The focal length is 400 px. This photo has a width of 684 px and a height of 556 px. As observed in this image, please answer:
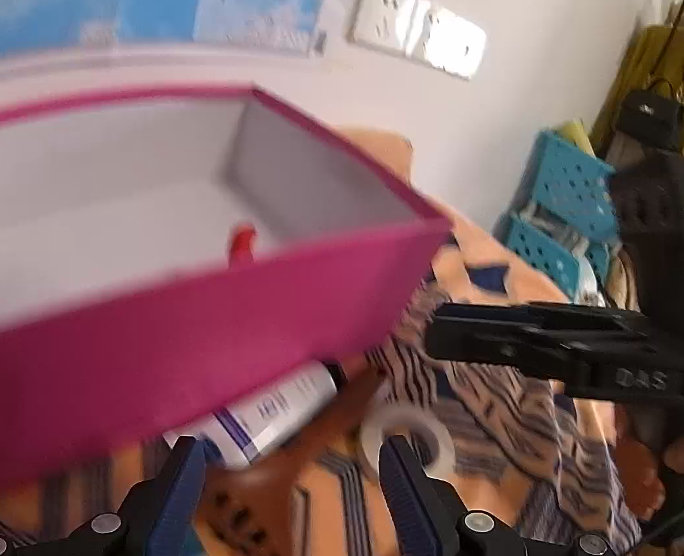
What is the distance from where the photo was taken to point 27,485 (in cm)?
12.8

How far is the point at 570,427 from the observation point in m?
0.270

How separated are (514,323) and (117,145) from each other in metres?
0.318

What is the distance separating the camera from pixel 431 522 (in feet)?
0.230

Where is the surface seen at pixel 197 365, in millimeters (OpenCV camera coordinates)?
(-60, 36, 159)

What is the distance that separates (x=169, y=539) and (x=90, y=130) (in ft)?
1.026

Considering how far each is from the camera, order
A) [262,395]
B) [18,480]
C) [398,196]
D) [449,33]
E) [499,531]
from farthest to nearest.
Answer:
1. [449,33]
2. [398,196]
3. [262,395]
4. [18,480]
5. [499,531]

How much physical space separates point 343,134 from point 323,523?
42.3 cm

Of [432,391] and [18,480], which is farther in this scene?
[432,391]

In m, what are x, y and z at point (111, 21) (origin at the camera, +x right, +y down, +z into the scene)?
(-0.182, -0.231, 0.255)

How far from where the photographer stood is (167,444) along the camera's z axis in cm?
17.6

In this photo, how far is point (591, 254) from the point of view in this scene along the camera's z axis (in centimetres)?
99.6

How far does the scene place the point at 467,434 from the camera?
0.239 metres

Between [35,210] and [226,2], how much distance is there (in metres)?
0.256

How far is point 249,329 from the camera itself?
16.6 cm

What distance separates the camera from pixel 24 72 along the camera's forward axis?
0.748 feet

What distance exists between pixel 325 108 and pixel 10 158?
342 millimetres

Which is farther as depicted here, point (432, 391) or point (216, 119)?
point (216, 119)

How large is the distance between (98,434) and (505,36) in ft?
2.388

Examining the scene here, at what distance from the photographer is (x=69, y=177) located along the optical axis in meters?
0.276

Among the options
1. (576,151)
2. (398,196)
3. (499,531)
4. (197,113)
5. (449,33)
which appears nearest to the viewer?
(499,531)

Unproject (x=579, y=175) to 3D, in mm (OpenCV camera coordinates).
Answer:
(511, -236, 746)

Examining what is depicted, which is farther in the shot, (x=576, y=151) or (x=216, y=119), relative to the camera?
(x=576, y=151)
